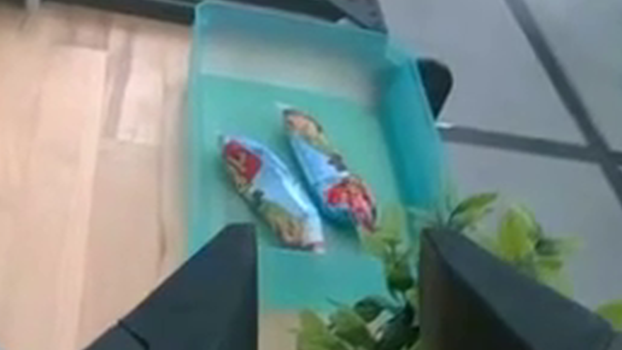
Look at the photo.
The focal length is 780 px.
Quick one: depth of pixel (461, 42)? 103.3in
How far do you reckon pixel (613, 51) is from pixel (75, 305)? 109.7in
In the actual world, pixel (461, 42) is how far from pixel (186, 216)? 87.2in
